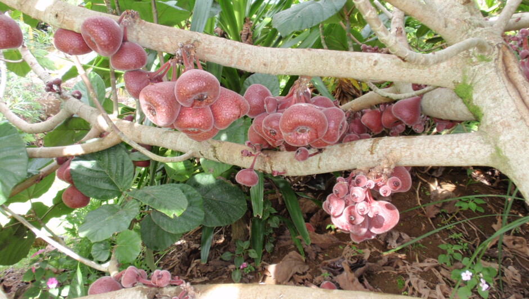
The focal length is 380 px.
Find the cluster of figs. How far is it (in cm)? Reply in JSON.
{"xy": [135, 279], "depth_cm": 43.2}
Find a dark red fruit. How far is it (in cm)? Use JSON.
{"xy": [160, 103], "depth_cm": 39.6}
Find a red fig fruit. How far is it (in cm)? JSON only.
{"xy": [197, 88], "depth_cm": 38.2}
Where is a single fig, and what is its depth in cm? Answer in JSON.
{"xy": [70, 42], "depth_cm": 41.7}
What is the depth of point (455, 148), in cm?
41.1
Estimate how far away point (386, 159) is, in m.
0.454
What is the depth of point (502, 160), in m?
0.391
